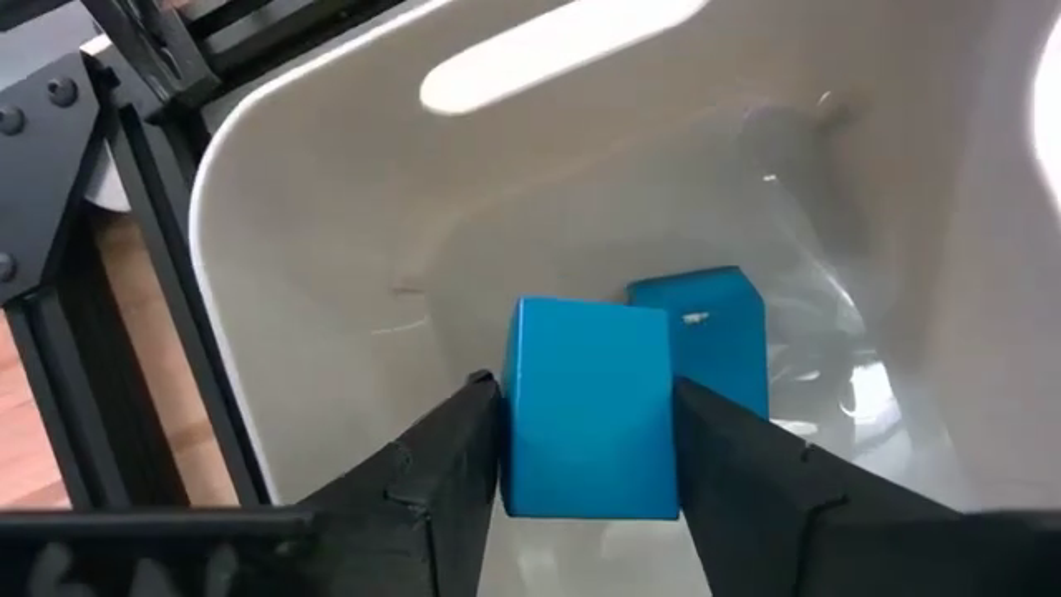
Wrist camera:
i need the depth for the blue block
1) 21 millimetres 2) 45 millimetres 3) 96 millimetres
3
What gripper opening do I need for the blue block?
1) 14 millimetres 2) 63 millimetres 3) 133 millimetres 4) 30 millimetres
4
